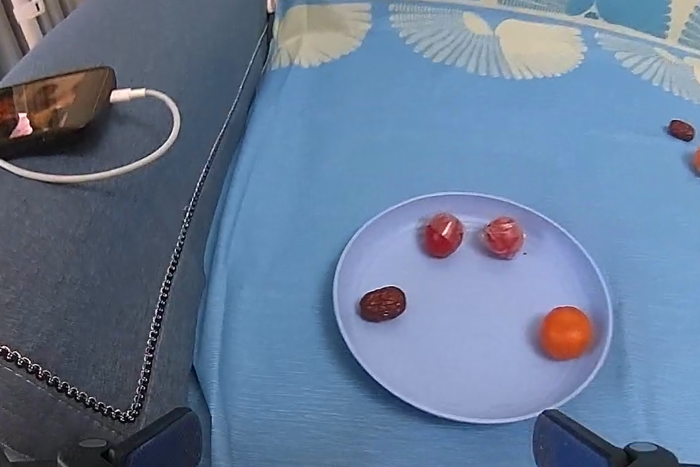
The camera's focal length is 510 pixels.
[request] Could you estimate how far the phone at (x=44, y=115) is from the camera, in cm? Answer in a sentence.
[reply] The phone at (x=44, y=115) sits 25.1 cm from the camera.
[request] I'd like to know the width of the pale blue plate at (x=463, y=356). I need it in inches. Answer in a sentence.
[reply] The pale blue plate at (x=463, y=356) is roughly 7.9 in across.
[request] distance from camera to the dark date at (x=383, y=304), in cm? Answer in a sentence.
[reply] The distance between the lens and the dark date at (x=383, y=304) is 35.2 cm.
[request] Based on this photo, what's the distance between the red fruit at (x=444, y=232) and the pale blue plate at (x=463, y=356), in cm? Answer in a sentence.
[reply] From the red fruit at (x=444, y=232) to the pale blue plate at (x=463, y=356) it is 9.9 cm.
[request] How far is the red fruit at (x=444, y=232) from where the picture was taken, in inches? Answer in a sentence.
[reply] From the lens, the red fruit at (x=444, y=232) is about 15.1 in away.
